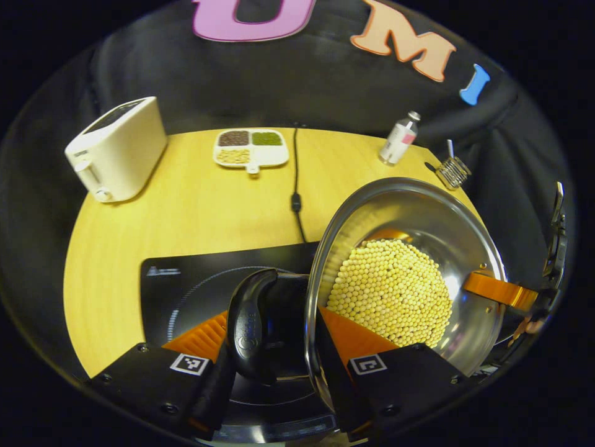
Query: Next: the spot at (346,238) or the spot at (175,107), which is closer to the camera?
Result: spot at (346,238)
Query: Next: the spot at (330,327) or the spot at (264,121), which is closer to the camera?
Result: spot at (330,327)
Query: Next: the spot at (293,252) or the spot at (430,133), which is closer to the camera?
Result: spot at (293,252)
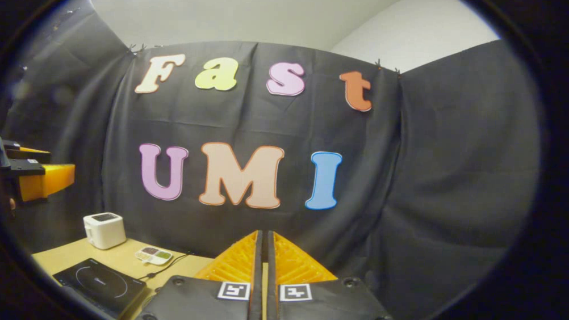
Query: Next: the spot at (412,122) or the spot at (158,196), which is closer to the camera?
Result: spot at (158,196)
Query: Next: the spot at (272,20) or the spot at (331,126), which is closer to the camera?
Result: spot at (331,126)
Query: Next: the spot at (294,209) or the spot at (369,137), which is closer to the camera?
Result: spot at (294,209)
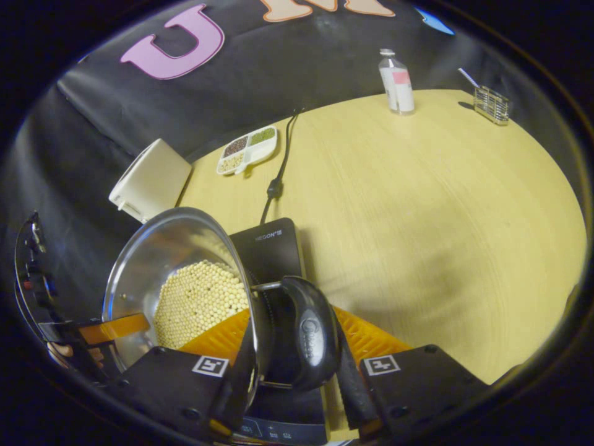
Query: Next: the spot at (218,178) or the spot at (411,277), which is closer to the camera?
Result: spot at (411,277)
Query: Next: the spot at (340,135) or the spot at (413,345), which is closer to the camera?
Result: spot at (413,345)
Query: Next: the spot at (408,250) or the spot at (396,140), which is closer to the camera?
Result: spot at (408,250)
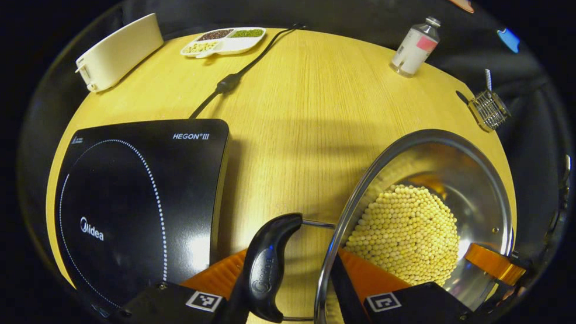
Query: Next: the spot at (212,194) or the spot at (271,121), which is closer to the camera?
Result: spot at (212,194)
Query: Next: the spot at (356,147) or the spot at (263,206), which is closer to the camera?
Result: spot at (263,206)
Query: Next: the spot at (370,176) or the spot at (439,171), which is closer to the camera?
Result: spot at (370,176)
